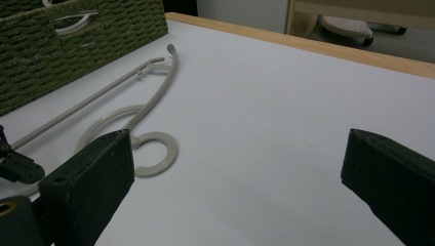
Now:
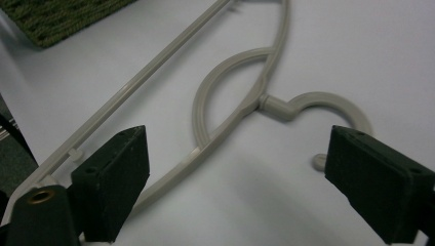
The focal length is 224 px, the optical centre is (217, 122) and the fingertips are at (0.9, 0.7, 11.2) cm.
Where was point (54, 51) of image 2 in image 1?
[2, 120]
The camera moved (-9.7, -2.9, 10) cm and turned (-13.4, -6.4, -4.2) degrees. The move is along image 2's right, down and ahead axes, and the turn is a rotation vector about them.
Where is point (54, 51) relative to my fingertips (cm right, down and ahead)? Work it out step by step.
Same point in image 1: (2, 120)
Lens distortion: small, but the parallax is too slight for a reliable depth
Estimated depth: about 25.9 cm
Right of the camera: about -19.0 cm
Down from the camera: about -8.3 cm
From the fingertips = (right, down, depth) - fingertips = (-19.0, -8.3, 25.9) - (0.9, 0.7, 11.2) = (-19.9, -9.0, 14.7) cm
Would the fingertips close on that exact spot? no
